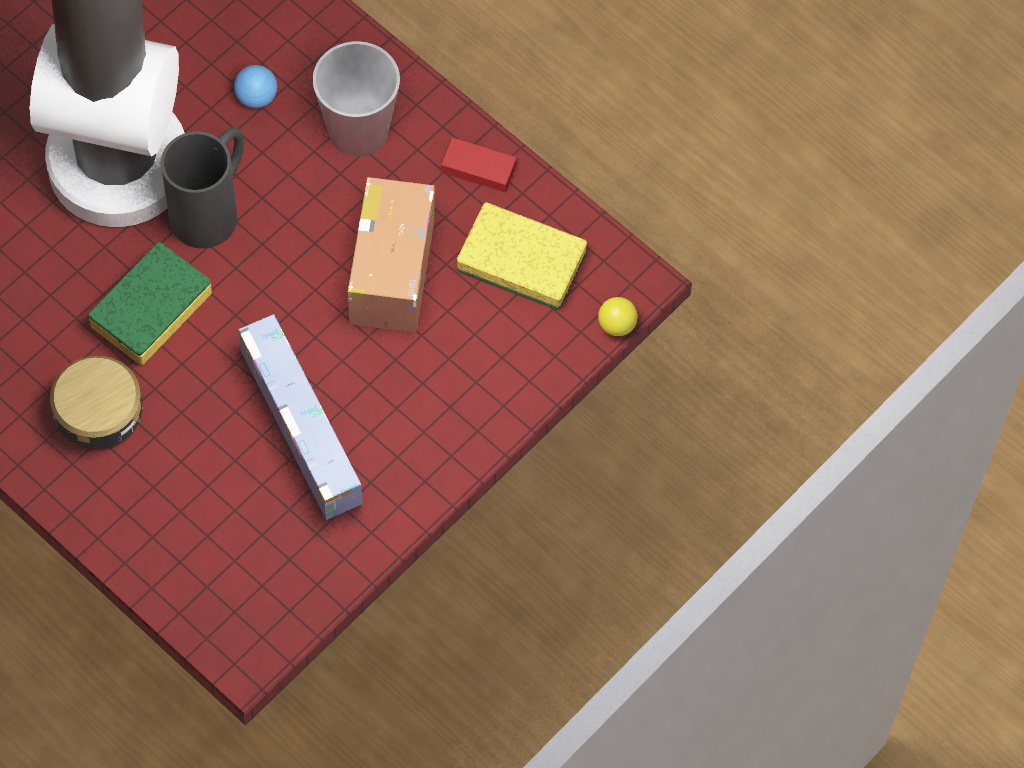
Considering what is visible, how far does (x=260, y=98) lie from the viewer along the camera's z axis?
3277 millimetres

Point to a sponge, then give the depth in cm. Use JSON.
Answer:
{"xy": [521, 256], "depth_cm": 321.4}

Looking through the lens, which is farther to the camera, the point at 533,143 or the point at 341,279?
the point at 533,143

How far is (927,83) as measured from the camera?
4140mm

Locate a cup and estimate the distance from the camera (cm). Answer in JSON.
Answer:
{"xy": [357, 95], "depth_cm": 329.2}

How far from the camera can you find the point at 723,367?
3968 millimetres

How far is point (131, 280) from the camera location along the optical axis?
319.2 cm

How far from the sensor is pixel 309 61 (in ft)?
10.929

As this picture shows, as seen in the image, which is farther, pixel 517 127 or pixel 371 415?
pixel 517 127

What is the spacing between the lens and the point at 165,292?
10.457ft

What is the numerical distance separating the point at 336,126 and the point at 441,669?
816mm

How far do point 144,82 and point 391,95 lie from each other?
0.907 feet

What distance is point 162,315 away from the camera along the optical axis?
3.177m

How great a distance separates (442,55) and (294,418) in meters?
1.129

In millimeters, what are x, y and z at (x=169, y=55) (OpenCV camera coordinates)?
(-321, -308, 3116)

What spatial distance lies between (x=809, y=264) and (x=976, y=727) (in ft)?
2.012

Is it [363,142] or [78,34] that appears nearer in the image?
[78,34]

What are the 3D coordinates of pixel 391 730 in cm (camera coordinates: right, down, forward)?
(-13.6, 39.2, 376.6)

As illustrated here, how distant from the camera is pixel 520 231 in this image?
10.583ft
